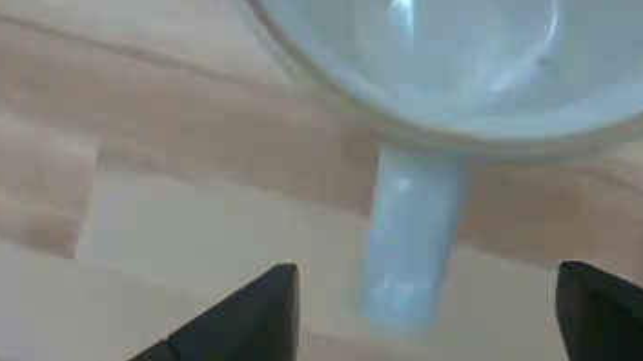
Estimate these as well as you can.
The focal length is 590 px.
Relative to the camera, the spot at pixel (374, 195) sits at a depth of 20.4 centimetres.
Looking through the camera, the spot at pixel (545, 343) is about 19.8 centimetres away.
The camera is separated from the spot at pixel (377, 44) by 20.1 centimetres.
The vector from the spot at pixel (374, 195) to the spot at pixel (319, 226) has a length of 2.2 centimetres.
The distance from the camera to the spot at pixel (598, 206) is 19.3 centimetres.
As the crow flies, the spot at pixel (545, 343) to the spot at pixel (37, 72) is 20.4 centimetres.
